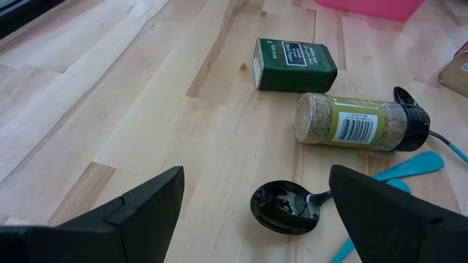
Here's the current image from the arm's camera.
Input: Relative to the gripper, which way, right or left in the camera view, is the spice jar's sideways misalignment?
(1) right
(2) left
Output: (1) right
Input: Which side border of the image, left or right, has less space between it and the spice jar?
(1) left
(2) right
Output: (2) right
